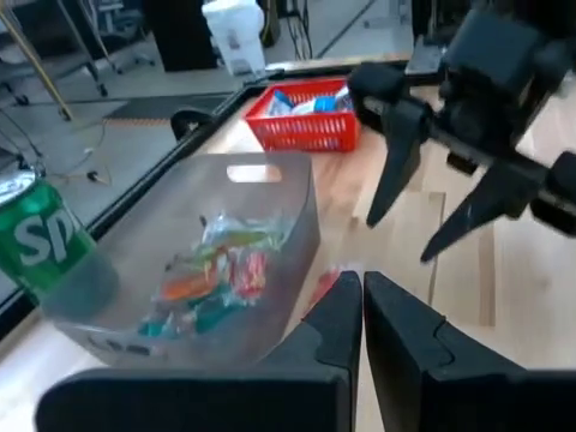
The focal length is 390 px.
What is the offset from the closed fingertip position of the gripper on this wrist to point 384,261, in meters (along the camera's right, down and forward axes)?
(0.062, 0.018, 0.217)

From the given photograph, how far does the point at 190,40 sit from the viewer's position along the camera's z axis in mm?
4025

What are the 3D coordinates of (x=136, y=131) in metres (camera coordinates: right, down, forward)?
(-1.221, -0.686, 3.284)

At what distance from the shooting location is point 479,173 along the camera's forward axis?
38.3 cm

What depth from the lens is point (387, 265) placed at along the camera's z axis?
0.321 metres

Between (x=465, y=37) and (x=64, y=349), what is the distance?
0.374 metres

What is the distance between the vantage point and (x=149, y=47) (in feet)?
16.393

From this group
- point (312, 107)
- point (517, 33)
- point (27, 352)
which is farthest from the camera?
point (312, 107)

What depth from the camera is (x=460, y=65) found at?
20.2cm

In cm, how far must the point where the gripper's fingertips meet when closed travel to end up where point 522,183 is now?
16.1

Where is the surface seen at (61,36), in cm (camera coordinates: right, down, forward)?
(-229.5, -183.2, 419.5)

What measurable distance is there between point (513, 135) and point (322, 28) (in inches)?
176.87

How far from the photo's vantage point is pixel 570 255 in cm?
27.9

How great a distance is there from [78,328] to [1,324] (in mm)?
187

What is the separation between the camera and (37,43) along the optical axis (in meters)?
4.145

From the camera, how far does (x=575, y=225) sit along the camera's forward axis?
0.758 feet

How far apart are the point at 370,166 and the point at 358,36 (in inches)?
154.42

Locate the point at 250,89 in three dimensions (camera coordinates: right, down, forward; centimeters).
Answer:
(-6.6, -22.7, 70.8)

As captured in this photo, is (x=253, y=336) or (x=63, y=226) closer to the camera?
(x=253, y=336)

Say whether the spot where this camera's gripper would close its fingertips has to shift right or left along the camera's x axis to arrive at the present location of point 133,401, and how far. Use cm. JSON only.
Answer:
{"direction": "left", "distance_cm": 3.5}

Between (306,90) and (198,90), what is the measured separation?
3442mm

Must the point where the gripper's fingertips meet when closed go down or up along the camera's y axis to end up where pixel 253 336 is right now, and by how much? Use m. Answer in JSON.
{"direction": "down", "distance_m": 0.057}

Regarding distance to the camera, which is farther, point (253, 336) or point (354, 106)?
point (354, 106)

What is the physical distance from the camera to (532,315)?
0.820 ft

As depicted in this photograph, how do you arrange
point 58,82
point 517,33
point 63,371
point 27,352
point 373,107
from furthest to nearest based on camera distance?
point 58,82 > point 27,352 > point 63,371 > point 373,107 > point 517,33

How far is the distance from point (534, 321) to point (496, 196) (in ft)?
0.310

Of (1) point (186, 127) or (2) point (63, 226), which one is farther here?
(1) point (186, 127)
